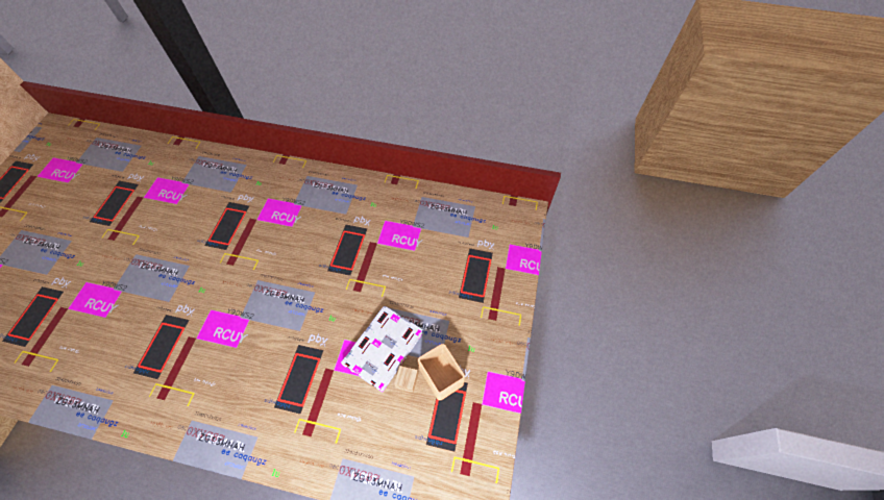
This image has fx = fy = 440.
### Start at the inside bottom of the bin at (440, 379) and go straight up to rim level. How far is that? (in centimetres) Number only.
7

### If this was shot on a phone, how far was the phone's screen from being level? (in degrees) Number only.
29

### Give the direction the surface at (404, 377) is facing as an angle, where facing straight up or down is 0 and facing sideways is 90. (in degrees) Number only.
0

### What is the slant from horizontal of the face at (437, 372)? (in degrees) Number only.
0

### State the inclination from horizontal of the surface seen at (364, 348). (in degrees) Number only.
0

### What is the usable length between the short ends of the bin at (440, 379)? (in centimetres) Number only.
9

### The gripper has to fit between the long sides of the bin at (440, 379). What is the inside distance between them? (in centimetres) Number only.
7

